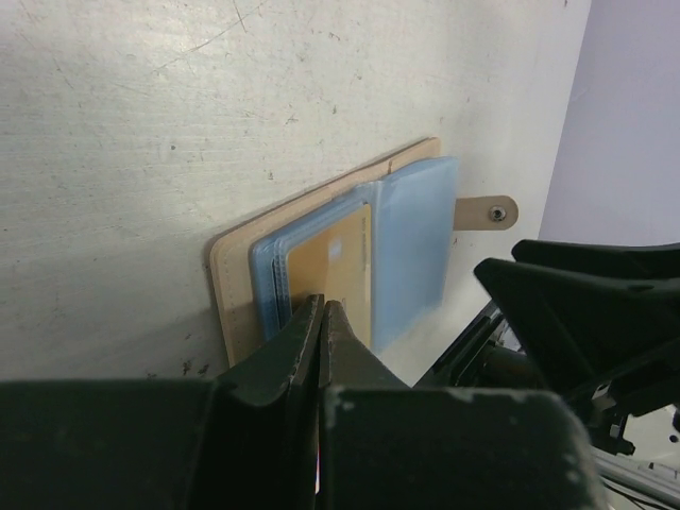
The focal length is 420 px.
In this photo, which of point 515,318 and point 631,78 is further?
point 631,78

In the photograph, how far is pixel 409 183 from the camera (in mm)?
193

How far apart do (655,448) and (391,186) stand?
0.38 metres

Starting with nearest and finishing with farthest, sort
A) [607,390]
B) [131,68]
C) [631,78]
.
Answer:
[131,68]
[607,390]
[631,78]

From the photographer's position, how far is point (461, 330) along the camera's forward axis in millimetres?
401

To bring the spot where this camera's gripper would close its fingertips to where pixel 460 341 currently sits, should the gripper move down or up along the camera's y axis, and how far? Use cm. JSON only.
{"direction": "down", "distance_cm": 6.4}

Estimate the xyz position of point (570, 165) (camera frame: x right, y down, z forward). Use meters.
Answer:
(0.361, -0.147, 0.645)

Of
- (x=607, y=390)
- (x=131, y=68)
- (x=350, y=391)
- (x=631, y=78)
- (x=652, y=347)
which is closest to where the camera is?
(x=350, y=391)

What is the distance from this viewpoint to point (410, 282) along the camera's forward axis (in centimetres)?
22.3

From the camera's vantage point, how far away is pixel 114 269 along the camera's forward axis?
0.10m

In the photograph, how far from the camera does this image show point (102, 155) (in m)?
0.09

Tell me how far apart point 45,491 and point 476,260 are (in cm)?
38.2

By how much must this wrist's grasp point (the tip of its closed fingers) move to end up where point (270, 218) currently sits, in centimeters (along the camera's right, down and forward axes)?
(-1.7, -3.0, -1.6)

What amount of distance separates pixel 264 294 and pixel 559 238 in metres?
0.67

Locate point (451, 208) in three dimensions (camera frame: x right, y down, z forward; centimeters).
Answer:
(6.3, -2.8, 23.2)

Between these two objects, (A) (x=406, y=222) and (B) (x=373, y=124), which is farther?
(A) (x=406, y=222)

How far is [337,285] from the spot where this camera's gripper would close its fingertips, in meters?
0.02

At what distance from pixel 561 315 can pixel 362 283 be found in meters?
0.10

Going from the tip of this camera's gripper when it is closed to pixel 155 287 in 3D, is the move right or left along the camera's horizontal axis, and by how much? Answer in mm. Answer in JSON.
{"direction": "left", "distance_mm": 43}

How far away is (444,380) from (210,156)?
0.33 metres

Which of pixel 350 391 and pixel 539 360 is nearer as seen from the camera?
pixel 350 391

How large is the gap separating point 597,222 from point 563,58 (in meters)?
0.27

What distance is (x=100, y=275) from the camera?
9.7 centimetres

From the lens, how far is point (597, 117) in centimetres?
61.2

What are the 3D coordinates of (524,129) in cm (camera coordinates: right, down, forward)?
(18.6, -13.0, 41.3)

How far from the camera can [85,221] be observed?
9.1 centimetres

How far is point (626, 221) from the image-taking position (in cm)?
62.3
